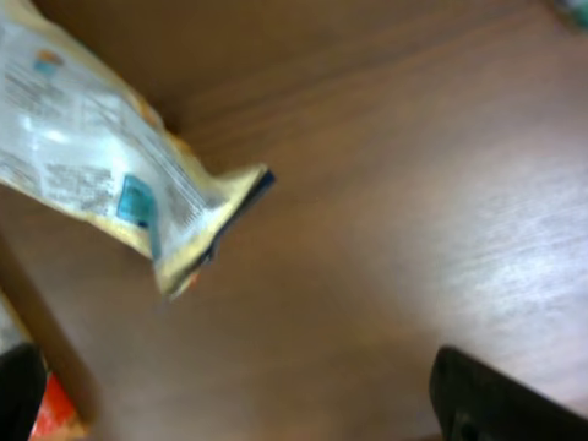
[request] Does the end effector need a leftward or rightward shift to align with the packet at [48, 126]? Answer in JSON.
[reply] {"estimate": "left"}
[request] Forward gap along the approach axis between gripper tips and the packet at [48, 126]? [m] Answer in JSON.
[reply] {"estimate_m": 0.153}
